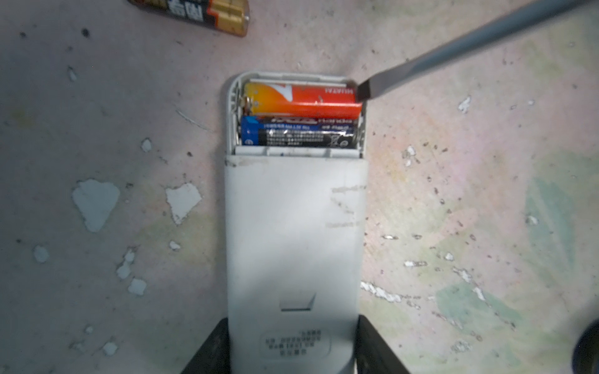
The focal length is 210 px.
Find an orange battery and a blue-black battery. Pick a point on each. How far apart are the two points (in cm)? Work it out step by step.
Orange battery: at (271, 99), depth ≈ 7.3 cm
Blue-black battery: at (273, 131), depth ≈ 7.4 cm
Offset in the image plane ≈ 1.0 cm
Depth offset = 7.4 - 7.3 = 0.1 cm
Total distance = sqrt(offset in the image plane^2 + depth offset^2) = sqrt(1.0^2 + 0.1^2) = 1.0 cm
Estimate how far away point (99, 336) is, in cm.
9.4
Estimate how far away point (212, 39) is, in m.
0.083
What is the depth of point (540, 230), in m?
0.101
